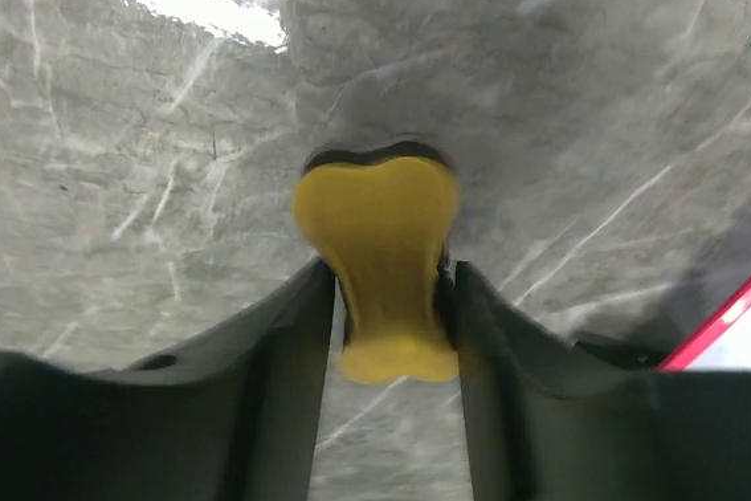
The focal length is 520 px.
Prompt: Please estimate the fingertips' distance from the yellow sponge located at (375, 212).
Response: 22 mm.

